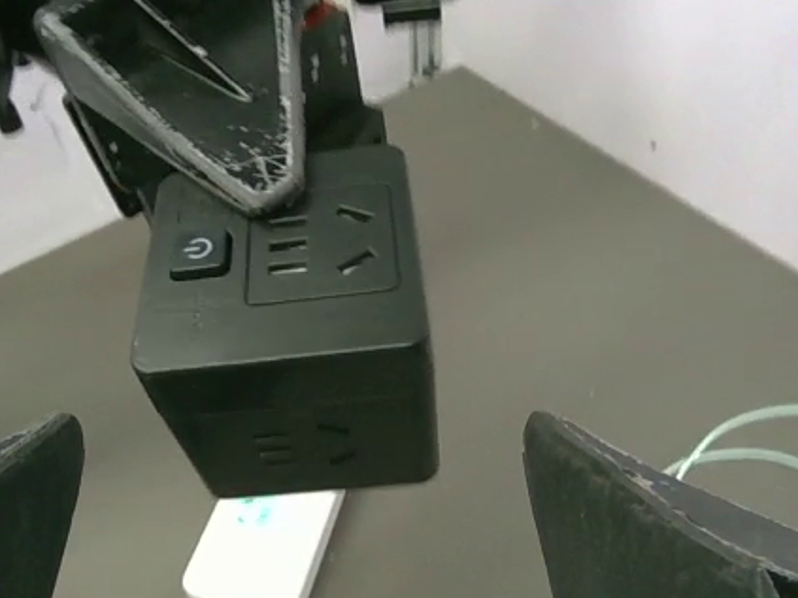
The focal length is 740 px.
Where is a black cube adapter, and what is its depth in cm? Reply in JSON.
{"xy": [285, 365], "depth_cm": 14.2}
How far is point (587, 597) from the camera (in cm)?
11.5
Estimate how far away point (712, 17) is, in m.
0.603
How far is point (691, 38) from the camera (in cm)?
62.9
